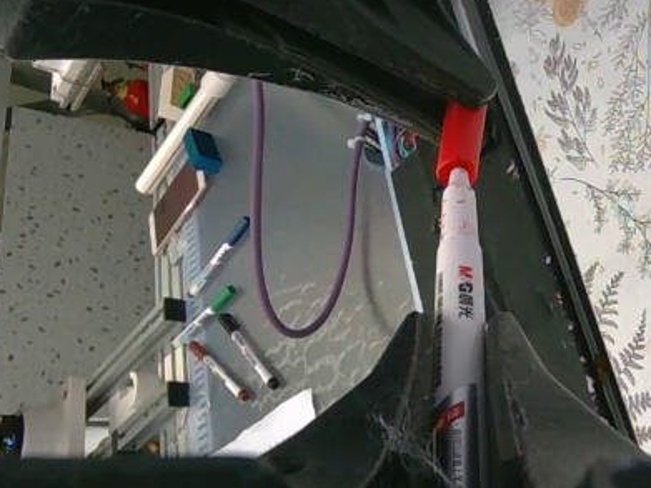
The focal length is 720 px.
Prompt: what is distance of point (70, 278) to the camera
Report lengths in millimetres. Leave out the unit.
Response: 2304

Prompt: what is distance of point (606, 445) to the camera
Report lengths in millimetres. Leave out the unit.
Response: 75

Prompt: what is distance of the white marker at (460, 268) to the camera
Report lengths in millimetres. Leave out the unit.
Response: 150

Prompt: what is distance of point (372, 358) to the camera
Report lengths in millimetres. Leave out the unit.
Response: 597

